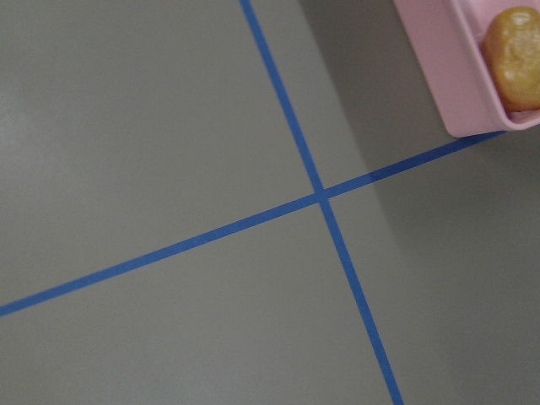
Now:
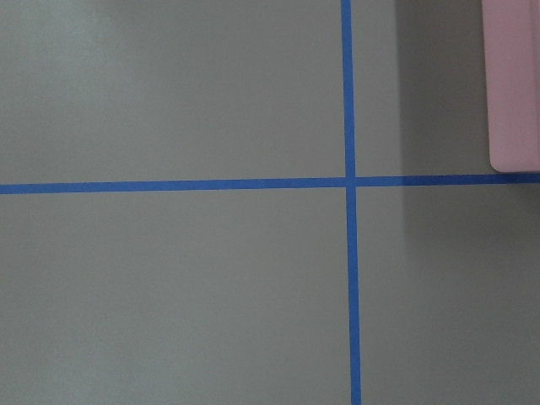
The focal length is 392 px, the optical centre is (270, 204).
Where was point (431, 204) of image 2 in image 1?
[406, 191]
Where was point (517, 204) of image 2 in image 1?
[486, 163]
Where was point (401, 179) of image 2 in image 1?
[369, 176]
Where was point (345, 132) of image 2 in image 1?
[300, 149]
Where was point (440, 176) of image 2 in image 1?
[405, 161]
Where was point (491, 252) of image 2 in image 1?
[477, 217]
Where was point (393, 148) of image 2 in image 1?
[351, 148]
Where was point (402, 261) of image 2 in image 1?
[396, 255]
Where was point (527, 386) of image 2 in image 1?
out of view
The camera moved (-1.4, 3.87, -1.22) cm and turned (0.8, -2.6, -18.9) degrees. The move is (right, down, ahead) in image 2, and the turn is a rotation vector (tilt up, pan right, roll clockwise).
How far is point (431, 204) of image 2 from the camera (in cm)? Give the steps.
In image 1: (406, 191)
Lens distortion: small
With the camera's turn undone = (406, 191) rotated by (-0.8, 2.6, 18.9) degrees = (422, 245)
Shift in y = 245 - 204 = 41 px
Pixels from centre = 245 - 204 = 41 px
Depth = (focal length * move down - pixels from centre * move ahead) / shift = (392 * 3.87 - 41 * (-1.22)) / 41 = (1517.04 - (-50.02)) / 41 = 1567.06 / 41 = 38.2 cm
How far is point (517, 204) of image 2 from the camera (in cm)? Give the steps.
In image 1: (486, 163)
Lens distortion: small
With the camera's turn undone = (486, 163) rotated by (-0.8, 2.6, 18.9) degrees = (510, 244)
Shift in y = 244 - 204 = 40 px
Pixels from centre = 244 - 204 = 40 px
Depth = (focal length * move down - pixels from centre * move ahead) / shift = (392 * 3.87 - 40 * (-1.22)) / 40 = (1517.04 - (-48.8)) / 40 = 1565.84 / 40 = 39.1 cm
